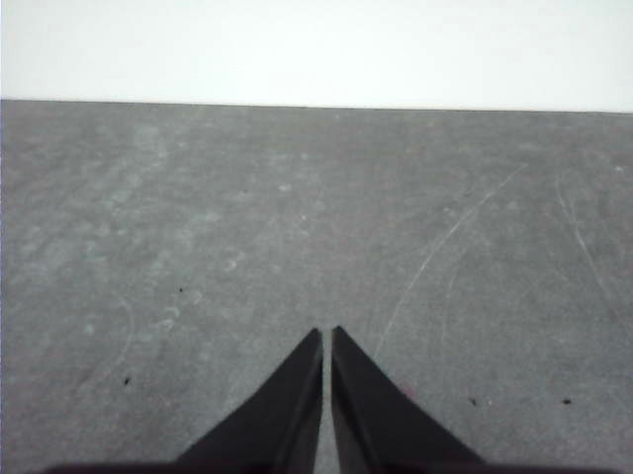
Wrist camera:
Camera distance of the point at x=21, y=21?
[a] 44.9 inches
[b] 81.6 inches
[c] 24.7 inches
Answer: c
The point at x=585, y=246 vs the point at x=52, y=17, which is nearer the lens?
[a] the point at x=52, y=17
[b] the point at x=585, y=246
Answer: b
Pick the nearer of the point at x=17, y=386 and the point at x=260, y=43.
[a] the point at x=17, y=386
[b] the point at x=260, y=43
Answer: a
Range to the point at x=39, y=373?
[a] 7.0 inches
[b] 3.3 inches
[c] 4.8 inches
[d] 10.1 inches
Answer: d
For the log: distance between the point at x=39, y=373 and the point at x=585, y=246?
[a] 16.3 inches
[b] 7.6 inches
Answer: a
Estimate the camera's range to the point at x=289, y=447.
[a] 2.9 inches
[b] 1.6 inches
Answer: a
